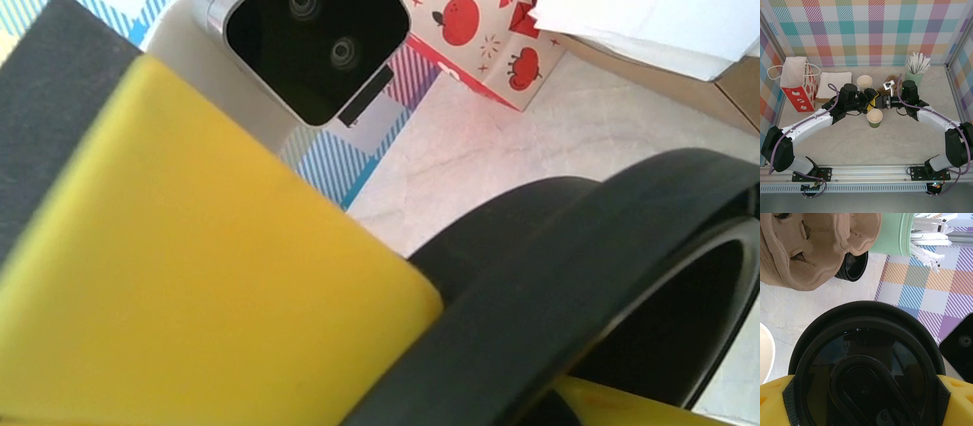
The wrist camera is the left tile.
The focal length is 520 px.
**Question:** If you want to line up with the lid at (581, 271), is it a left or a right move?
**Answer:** Hmm, right.

